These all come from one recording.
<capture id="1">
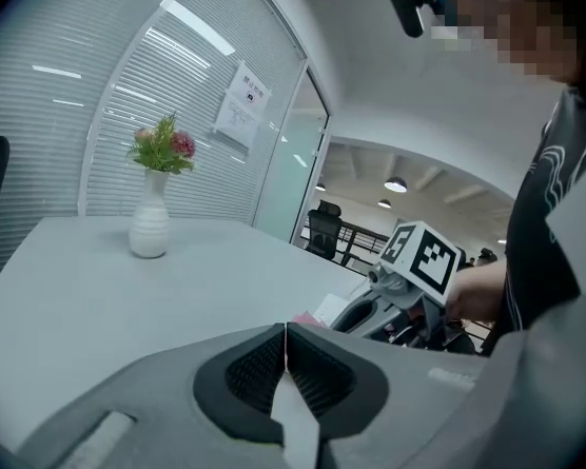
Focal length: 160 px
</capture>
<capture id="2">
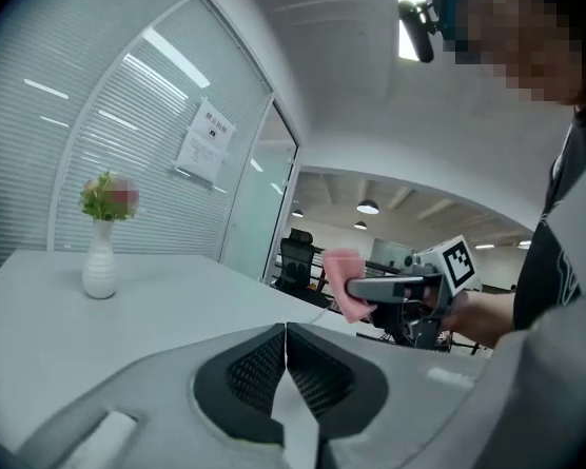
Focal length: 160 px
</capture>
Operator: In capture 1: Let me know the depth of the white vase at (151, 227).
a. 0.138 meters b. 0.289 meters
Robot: b
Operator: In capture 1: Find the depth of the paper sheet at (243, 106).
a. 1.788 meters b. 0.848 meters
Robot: b
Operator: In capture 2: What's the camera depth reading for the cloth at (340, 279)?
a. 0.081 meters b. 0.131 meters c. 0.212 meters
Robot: c
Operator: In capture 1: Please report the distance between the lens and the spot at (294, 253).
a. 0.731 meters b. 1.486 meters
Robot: a
